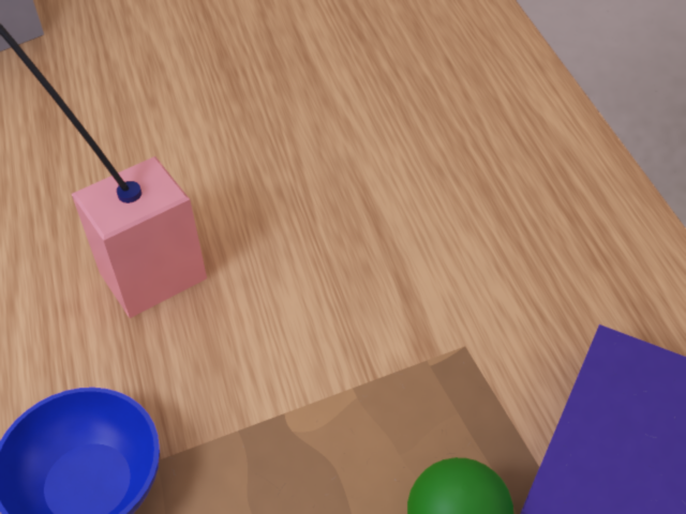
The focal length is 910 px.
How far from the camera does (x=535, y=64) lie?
0.824m

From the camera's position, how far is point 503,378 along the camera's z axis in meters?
0.612

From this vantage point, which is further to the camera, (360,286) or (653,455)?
(360,286)

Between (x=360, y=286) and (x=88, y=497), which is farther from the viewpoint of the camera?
(x=360, y=286)

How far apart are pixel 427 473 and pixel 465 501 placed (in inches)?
1.21

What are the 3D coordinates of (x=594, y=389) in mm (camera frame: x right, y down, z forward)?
(156, 82, 565)

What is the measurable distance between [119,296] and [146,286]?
21 mm

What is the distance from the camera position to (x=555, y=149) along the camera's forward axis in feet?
2.472

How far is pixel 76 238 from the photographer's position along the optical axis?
0.700 metres

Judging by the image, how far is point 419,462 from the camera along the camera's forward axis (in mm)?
573

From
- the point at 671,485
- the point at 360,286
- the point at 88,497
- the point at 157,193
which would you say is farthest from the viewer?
the point at 360,286

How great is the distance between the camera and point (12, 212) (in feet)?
2.358

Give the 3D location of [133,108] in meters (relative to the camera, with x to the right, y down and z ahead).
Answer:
(-0.183, -0.130, 0.796)

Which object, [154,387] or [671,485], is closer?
[671,485]

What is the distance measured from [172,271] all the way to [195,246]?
0.024 m

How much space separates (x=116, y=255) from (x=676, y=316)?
39.0cm

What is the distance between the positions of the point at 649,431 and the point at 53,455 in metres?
0.368

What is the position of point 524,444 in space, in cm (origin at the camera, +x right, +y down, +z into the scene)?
(11.6, 12.0, 57.9)

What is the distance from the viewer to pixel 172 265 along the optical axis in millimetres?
637

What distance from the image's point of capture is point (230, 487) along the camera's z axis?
22.22 inches

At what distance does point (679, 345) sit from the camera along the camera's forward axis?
2.057 feet

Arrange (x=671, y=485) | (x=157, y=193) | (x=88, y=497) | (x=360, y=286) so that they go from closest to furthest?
(x=671, y=485) → (x=88, y=497) → (x=157, y=193) → (x=360, y=286)

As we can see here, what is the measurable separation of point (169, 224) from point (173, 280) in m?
0.055
